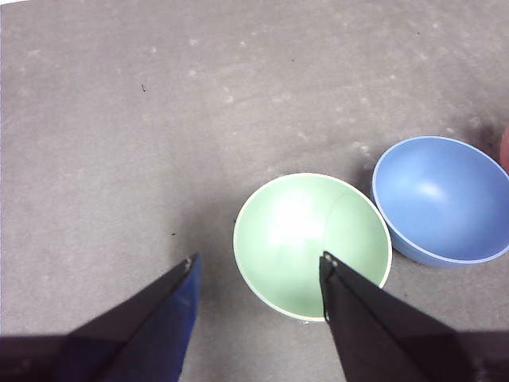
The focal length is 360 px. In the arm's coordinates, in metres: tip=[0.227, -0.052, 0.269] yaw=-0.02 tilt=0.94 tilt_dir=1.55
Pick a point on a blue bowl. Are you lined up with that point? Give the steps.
Blue bowl: pixel (441, 192)
Going straight down, the gripper lands at: (263, 368)
Offset right in the image ≈ 0.216 m
Offset up in the image ≈ 0.186 m
Image right, in the arm's axes = (cos(yaw), sin(yaw)) = (cos(-0.02), sin(-0.02)) = (1.000, -0.020)
Image up, in the arm's axes = (-sin(yaw), cos(yaw)) = (0.020, 1.000)
Move = offset right × image right + offset up × image up = 0.216 × (1.000, -0.020) + 0.186 × (0.020, 1.000) = (0.220, 0.182) m
Goal = tip + move = (0.227, -0.052) + (0.220, 0.182) = (0.447, 0.130) m
Distance to move = √(0.220² + 0.182²) = 0.286 m
Lined up (within 0.02 m)? 0.286 ≥ 0.02, so no
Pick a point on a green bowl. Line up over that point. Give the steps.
Green bowl: pixel (299, 216)
Going straight down, the gripper lands at: (263, 368)
Offset right in the image ≈ 0.044 m
Offset up in the image ≈ 0.153 m
Image right, in the arm's axes = (cos(yaw), sin(yaw)) = (cos(-0.02), sin(-0.02)) = (1.000, -0.020)
Image up, in the arm's axes = (-sin(yaw), cos(yaw)) = (0.020, 1.000)
Move = offset right × image right + offset up × image up = 0.044 × (1.000, -0.020) + 0.153 × (0.020, 1.000) = (0.047, 0.152) m
Goal = tip + move = (0.227, -0.052) + (0.047, 0.152) = (0.274, 0.100) m
Distance to move = √(0.047² + 0.152²) = 0.159 m
Lined up to begin with (within 0.02 m)? 0.159 ≥ 0.02, so no
